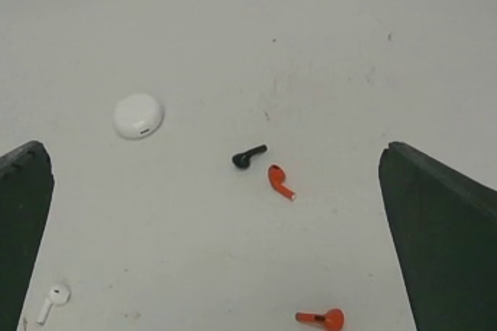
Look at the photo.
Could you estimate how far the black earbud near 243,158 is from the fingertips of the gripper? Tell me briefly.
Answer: The gap is 13.2 inches.
